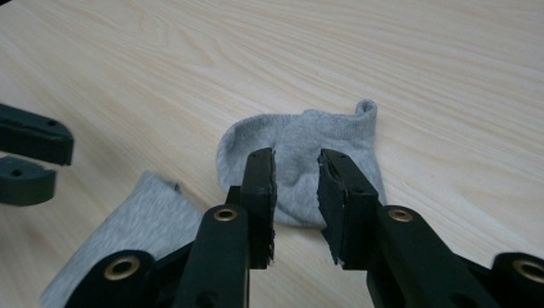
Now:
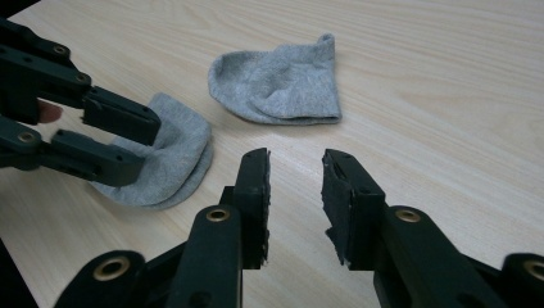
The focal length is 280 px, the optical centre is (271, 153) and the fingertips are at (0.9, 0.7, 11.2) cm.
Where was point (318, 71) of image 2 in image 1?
[357, 151]
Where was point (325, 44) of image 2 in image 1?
[366, 117]
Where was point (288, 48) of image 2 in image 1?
[318, 116]
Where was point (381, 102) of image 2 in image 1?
[436, 197]
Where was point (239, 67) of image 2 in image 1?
[254, 135]
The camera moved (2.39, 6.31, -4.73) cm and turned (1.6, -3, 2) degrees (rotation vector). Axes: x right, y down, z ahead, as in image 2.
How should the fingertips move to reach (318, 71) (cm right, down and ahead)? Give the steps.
Same point in image 1: (357, 151)
Lens distortion: small
Corrected for the turn = (357, 151) rotated by (-1.6, 3, -2) degrees = (373, 156)
Shift in y = 156 - 71 = 85 px
Pixels from centre = 156 - 153 = 3 px
Depth = (focal length * move down - pixels from centre * move ahead) / shift = (280 * 6.31 - 3 * (-4.73)) / 85 = (1766.8 - (-14.19)) / 85 = 1780.99 / 85 = 21.0 cm
Right of the camera = (x - centre x) * depth / focal length = (318 - 271) * 21.0 / 280 = 3.5 cm
Down from the camera = (y - centre y) * depth / focal length = (71 - 153) * 21.0 / 280 = -6.2 cm
From the fingertips = (right, down, depth) - fingertips = (3.5, -6.2, 21.0) - (0.9, 0.7, 11.2) = (2.6, -6.9, 9.8) cm
Would the fingertips close on that exact spot? no
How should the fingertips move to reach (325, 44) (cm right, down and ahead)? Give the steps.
Same point in image 1: (366, 117)
Lens distortion: small
Corrected for the turn = (366, 117) rotated by (-1.6, 3, -2) degrees = (381, 121)
Shift in y = 121 - 44 = 77 px
Pixels from centre = 121 - 153 = -32 px
Depth = (focal length * move down - pixels from centre * move ahead) / shift = (280 * 6.31 - (-32) * (-4.73)) / 77 = (1766.8 - 151.36) / 77 = 1615.44 / 77 = 21.0 cm
Right of the camera = (x - centre x) * depth / focal length = (325 - 271) * 21.0 / 280 = 4.0 cm
Down from the camera = (y - centre y) * depth / focal length = (44 - 153) * 21.0 / 280 = -8.2 cm
From the fingertips = (right, down, depth) - fingertips = (4.0, -8.2, 21.0) - (0.9, 0.7, 11.2) = (3.1, -8.9, 9.8) cm
Would the fingertips close on that exact spot? no
